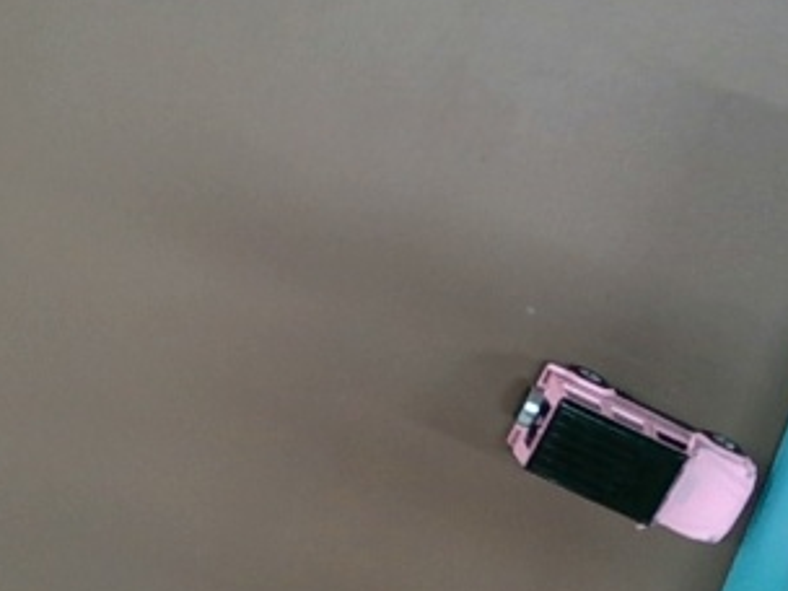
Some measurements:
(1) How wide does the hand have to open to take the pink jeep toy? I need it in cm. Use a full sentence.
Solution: The breadth of the pink jeep toy is about 5.3 centimeters.
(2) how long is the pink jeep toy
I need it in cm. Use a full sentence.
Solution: The true length of the pink jeep toy, not its pixel size, is 12.2 centimeters.
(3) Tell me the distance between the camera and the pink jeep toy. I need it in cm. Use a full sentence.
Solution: The camera is separated from the pink jeep toy by 49.4 centimeters.
